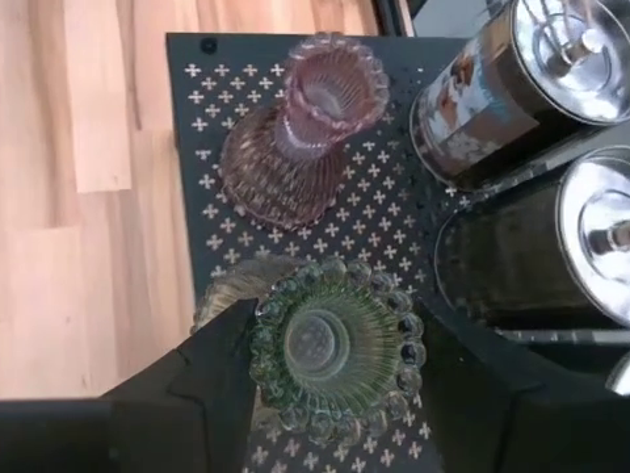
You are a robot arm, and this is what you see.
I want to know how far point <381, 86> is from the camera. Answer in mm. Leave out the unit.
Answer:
157
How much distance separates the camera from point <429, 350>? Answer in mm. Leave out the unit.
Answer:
91
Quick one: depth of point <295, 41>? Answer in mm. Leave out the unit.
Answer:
254
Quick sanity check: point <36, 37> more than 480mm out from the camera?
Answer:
No.
